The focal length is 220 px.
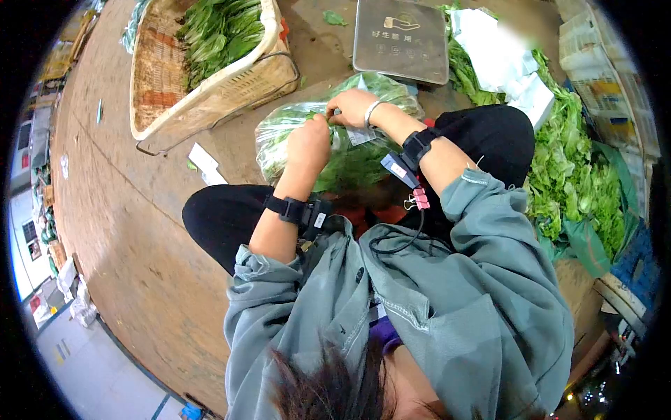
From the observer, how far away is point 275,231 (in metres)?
0.306

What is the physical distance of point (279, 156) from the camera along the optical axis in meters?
0.435

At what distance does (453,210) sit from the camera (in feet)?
0.841

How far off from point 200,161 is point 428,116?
2.781ft

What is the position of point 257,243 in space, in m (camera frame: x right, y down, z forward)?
(-0.122, 0.048, 0.304)

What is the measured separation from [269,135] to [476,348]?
1.680 feet

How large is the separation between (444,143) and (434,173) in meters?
0.046

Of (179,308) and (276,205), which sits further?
(179,308)

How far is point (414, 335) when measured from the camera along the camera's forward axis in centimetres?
15.3

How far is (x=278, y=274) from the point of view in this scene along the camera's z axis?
28.8 cm

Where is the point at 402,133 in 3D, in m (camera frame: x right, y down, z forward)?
(0.092, -0.113, 0.287)

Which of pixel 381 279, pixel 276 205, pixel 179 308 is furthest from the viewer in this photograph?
pixel 179 308

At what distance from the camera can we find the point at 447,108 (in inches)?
24.31

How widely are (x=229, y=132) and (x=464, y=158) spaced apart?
0.746 m

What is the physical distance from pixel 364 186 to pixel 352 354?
0.374 m

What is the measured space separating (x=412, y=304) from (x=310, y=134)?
0.917 feet

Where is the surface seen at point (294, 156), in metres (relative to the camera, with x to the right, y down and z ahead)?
(-0.070, -0.086, 0.326)

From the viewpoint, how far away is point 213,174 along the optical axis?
2.362 feet

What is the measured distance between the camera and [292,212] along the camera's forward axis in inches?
12.59

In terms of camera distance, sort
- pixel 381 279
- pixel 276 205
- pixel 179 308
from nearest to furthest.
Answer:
pixel 381 279 < pixel 276 205 < pixel 179 308

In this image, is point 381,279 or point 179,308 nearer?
point 381,279

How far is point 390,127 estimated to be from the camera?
29.7 cm
